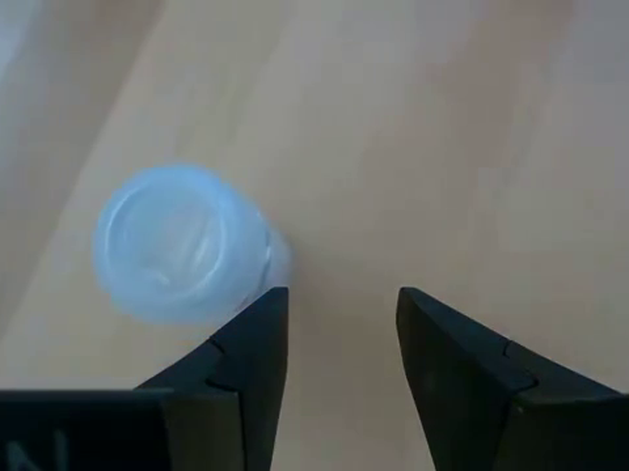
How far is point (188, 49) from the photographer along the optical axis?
0.156 m

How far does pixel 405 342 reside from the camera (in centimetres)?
9.5

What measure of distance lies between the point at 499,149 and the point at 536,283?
44 millimetres

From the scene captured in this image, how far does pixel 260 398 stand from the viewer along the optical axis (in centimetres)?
7.6

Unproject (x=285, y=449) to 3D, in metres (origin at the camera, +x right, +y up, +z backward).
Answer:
(-0.009, -0.066, -0.129)

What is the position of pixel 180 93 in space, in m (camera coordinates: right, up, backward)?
(-0.049, 0.052, -0.153)

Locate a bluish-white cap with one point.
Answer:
(185, 242)

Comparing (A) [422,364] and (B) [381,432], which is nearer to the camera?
(A) [422,364]

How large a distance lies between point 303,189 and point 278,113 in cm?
2.9

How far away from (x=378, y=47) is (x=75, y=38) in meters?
0.116

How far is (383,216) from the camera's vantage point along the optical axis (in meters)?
0.139

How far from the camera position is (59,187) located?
150 millimetres

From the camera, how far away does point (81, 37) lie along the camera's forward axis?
160 mm

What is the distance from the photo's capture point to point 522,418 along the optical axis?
54mm

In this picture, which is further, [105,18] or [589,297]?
[105,18]

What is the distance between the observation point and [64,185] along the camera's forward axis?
0.150 m

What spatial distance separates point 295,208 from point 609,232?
99 mm
